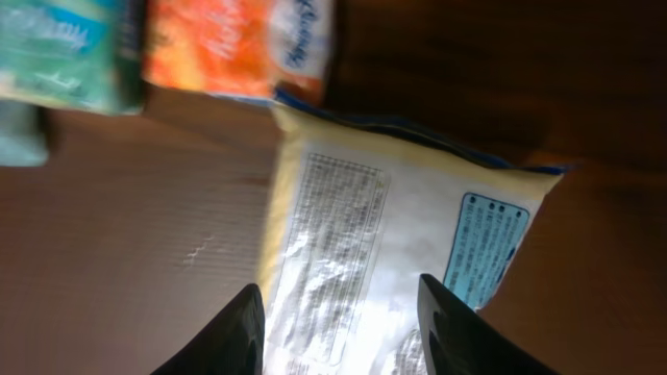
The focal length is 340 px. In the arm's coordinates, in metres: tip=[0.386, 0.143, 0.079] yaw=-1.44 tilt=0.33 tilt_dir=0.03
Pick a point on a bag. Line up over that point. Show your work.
Bag: pixel (392, 211)
Spot straight below the gripper: (327, 260)
Error right in the picture ≈ 0.026 m
Error up in the picture ≈ 0.021 m
Picture right, in the arm's axes = (cos(yaw), sin(yaw)) = (cos(-1.44), sin(-1.44)) = (0.130, -0.991)
Picture up, in the arm's axes = (-sin(yaw), cos(yaw)) = (0.991, 0.130)
Move = error right * picture right + error up * picture up = 0.026 * (0.130, -0.991) + 0.021 * (0.991, 0.130) = (0.024, -0.023) m
Goal = tip + move = (0.386, 0.143) + (0.024, -0.023) = (0.410, 0.120) m
Length of the move = sqrt(0.024^2 + (-0.023)^2) = 0.033 m
Lined up already (within 0.02 m)? 0.033 >= 0.02, so no
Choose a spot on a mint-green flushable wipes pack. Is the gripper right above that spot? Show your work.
Mint-green flushable wipes pack: pixel (70, 40)
Spot straight below the gripper: (327, 260)
Error right in the picture ≈ -0.103 m
Error up in the picture ≈ 0.088 m
Picture right, in the arm's axes = (cos(yaw), sin(yaw)) = (cos(-1.44), sin(-1.44)) = (0.130, -0.991)
Picture up, in the arm's axes = (-sin(yaw), cos(yaw)) = (0.991, 0.130)
Move = error right * picture right + error up * picture up = -0.103 * (0.130, -0.991) + 0.088 * (0.991, 0.130) = (0.074, 0.114) m
Goal = tip + move = (0.386, 0.143) + (0.074, 0.114) = (0.460, 0.257) m
Length of the move = sqrt(0.074^2 + 0.114^2) = 0.136 m
Lined up (within 0.02 m)? 0.136 >= 0.02, so no
